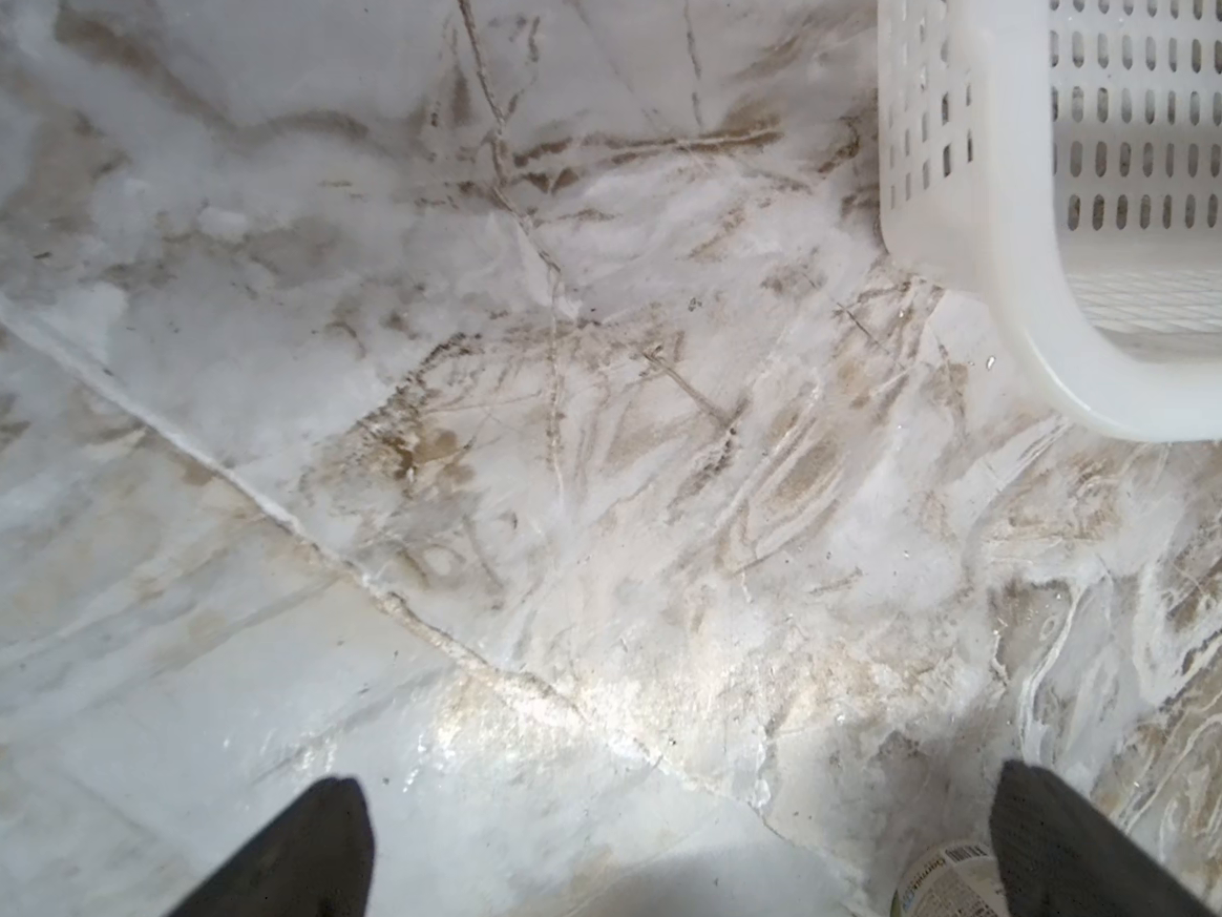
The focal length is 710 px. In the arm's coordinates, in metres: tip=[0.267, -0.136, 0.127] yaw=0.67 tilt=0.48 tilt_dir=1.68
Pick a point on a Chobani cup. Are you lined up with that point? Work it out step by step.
Chobani cup: pixel (950, 914)
Going straight down, the gripper lands at: (580, 563)
Error right in the picture: about 0.111 m
Error up in the picture: about -0.106 m
Picture right, in the arm's axes = (cos(yaw), sin(yaw)) = (cos(0.67), sin(0.67)) = (0.784, 0.621)
Picture up, in the arm's axes = (-sin(yaw), cos(yaw)) = (-0.621, 0.784)
Move = error right * picture right + error up * picture up = 0.111 * (0.784, 0.621) + (-0.106) * (-0.621, 0.784) = (0.153, -0.014) m
New position = tip + move = (0.267, -0.136) + (0.153, -0.014) = (0.420, -0.150) m
Distance to move = sqrt(0.153^2 + (-0.014)^2) = 0.154 m
Lined up (within 0.02 m)? 0.154 >= 0.02, so no
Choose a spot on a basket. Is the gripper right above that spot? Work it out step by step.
Basket: pixel (1097, 78)
Going straight down, the gripper lands at: (580, 563)
Error right in the picture: about 0.165 m
Error up in the picture: about 0.139 m
Picture right, in the arm's axes = (cos(yaw), sin(yaw)) = (cos(0.67), sin(0.67)) = (0.784, 0.621)
Picture up, in the arm's axes = (-sin(yaw), cos(yaw)) = (-0.621, 0.784)
Move = error right * picture right + error up * picture up = 0.165 * (0.784, 0.621) + 0.139 * (-0.621, 0.784) = (0.043, 0.211) m
New position = tip + move = (0.267, -0.136) + (0.043, 0.211) = (0.310, 0.075) m
Distance to move = sqrt(0.043^2 + 0.211^2) = 0.215 m
Lined up (within 0.02 m)? 0.215 >= 0.02, so no
